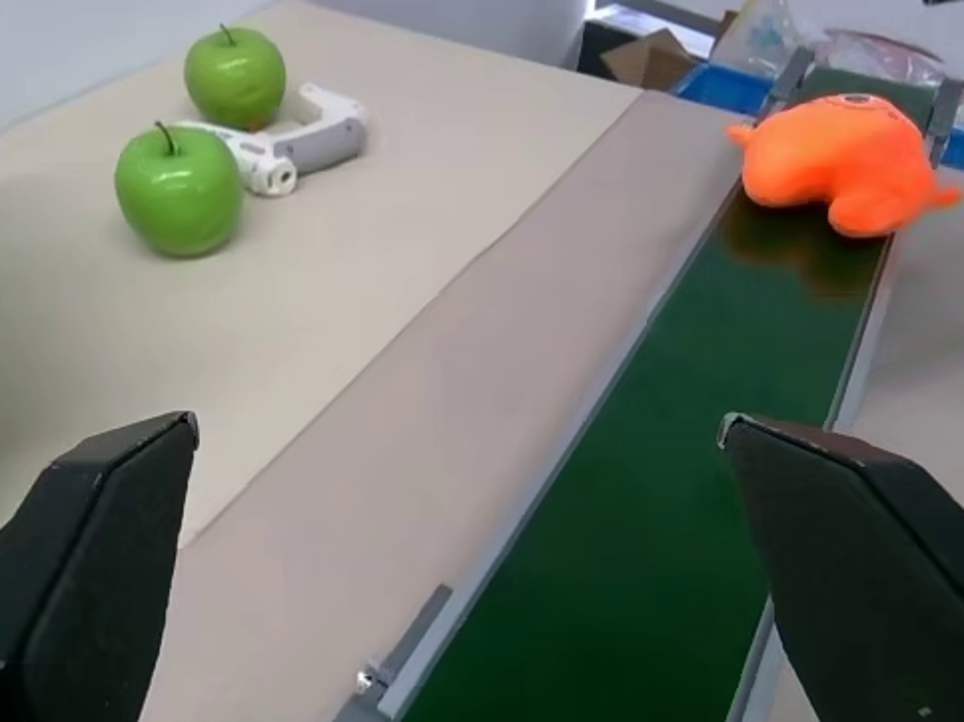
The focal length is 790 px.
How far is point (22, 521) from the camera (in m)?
0.071
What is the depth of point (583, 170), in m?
0.576
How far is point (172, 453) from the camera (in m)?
0.092
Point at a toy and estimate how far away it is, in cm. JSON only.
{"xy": [841, 158], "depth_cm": 38.8}
